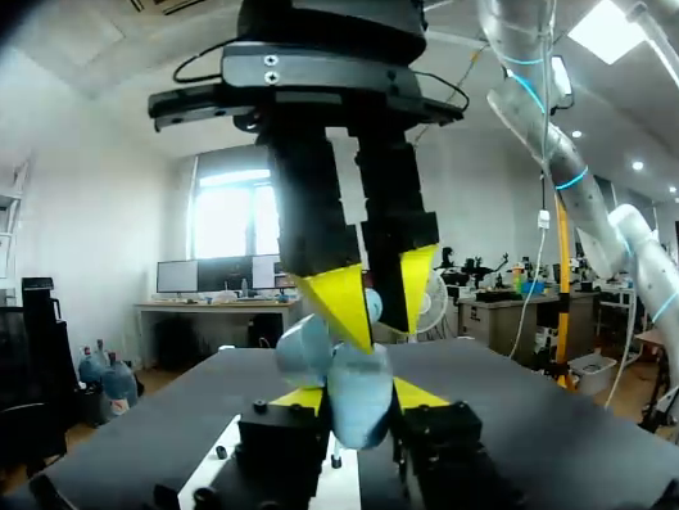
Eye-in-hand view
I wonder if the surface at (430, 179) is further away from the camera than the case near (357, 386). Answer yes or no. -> Yes
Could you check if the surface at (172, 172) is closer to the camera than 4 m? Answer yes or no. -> Yes
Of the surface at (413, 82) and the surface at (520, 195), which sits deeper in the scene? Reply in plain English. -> As for the surface at (413, 82) and the surface at (520, 195), the farther away is the surface at (520, 195).
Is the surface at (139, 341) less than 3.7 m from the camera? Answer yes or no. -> Yes
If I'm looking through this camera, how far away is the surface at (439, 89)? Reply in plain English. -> The range from the camera to the surface at (439, 89) is 2.0 m.
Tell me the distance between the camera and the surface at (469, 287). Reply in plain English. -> The z-distance from the camera to the surface at (469, 287) is 1.8 m.
